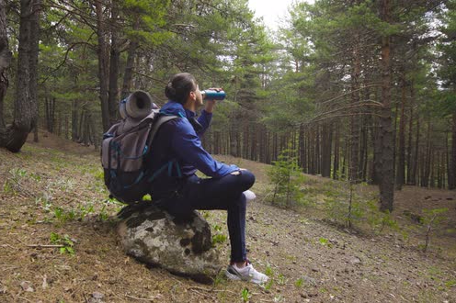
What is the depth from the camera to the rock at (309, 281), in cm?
401.2
